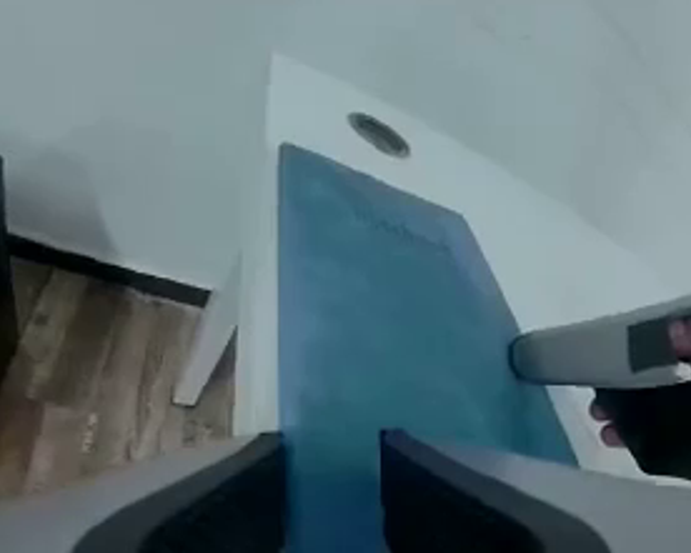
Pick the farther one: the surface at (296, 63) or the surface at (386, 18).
surface at (386, 18)
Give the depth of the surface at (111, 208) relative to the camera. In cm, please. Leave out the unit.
71
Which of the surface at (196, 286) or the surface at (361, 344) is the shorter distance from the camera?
surface at (361, 344)
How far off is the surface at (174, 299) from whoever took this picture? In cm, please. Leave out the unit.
93
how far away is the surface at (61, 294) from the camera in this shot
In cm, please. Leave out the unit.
79
